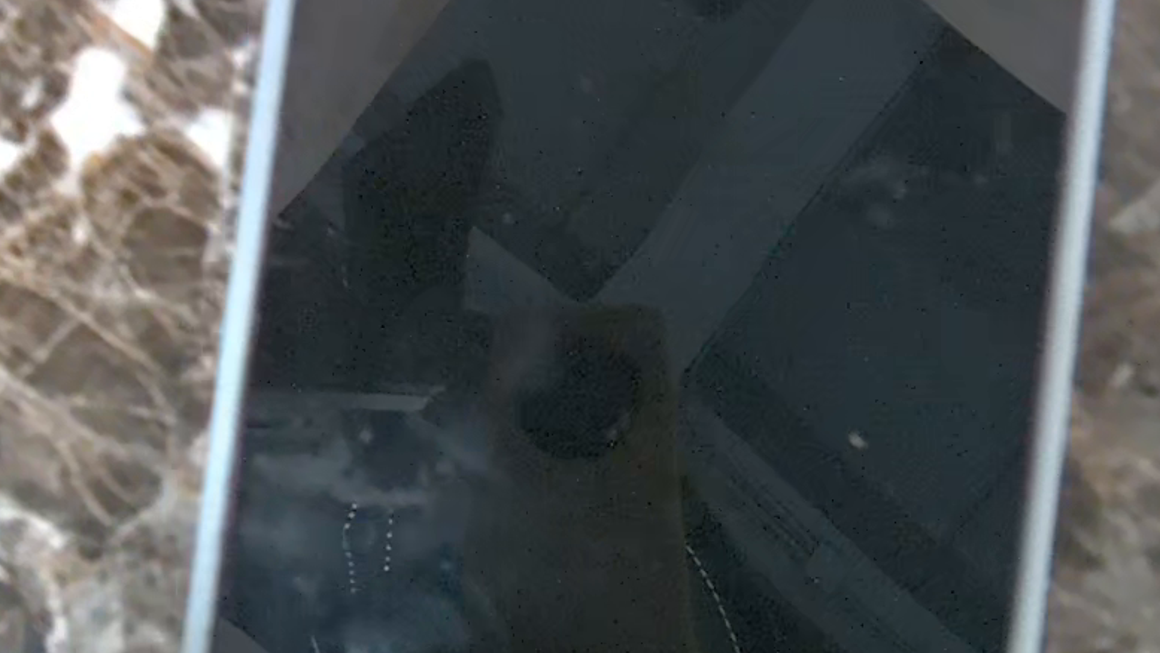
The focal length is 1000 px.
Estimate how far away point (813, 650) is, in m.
0.089
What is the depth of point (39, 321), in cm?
10.0
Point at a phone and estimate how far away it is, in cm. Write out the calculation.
Pixel: (613, 643)
Opposite edges: (211, 430), (1050, 534)
Apparent size = √((1050 − 211)² + (534 − 430)²) = 845 px
True size ≈ 7.6 cm
Depth = focal length × true size / apparent size = 1000 × 7.6 / 845 = 9.0 cm
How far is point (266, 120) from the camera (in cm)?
9.1
